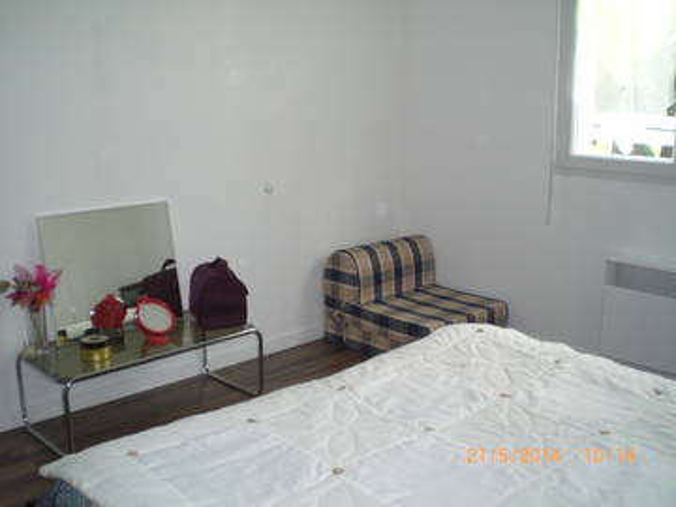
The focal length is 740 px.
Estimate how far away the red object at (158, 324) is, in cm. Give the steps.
Edge pixels: (156, 299), (156, 346)
Real span ≈ 23.5 cm
Apparent span = 346 - 299 = 47 px
Depth = focal length × real span / apparent span = 740 × 23.5 / 47 = 370.0 cm
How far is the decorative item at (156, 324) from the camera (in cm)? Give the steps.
Edge pixels: (155, 299), (155, 346)
Real span ≈ 23.6 cm
Apparent span = 346 - 299 = 47 px
Depth = focal length × real span / apparent span = 740 × 23.6 / 47 = 371.6 cm
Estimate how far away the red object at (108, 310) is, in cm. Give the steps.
Edge pixels: (109, 293), (109, 330)
Real span ≈ 19.5 cm
Apparent span = 330 - 293 = 37 px
Depth = focal length × real span / apparent span = 740 × 19.5 / 37 = 390.0 cm
